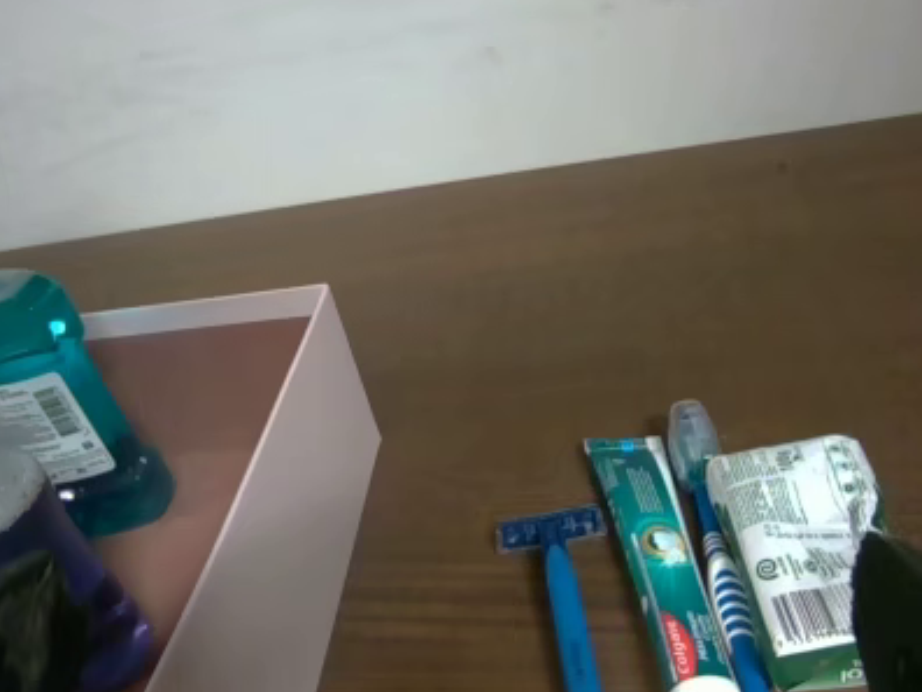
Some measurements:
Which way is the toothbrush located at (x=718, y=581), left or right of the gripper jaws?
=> right
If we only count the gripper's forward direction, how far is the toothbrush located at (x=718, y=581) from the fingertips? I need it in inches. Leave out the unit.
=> 4.9
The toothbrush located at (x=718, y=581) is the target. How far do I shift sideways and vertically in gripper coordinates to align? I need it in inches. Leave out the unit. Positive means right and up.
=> 3.8, -4.7
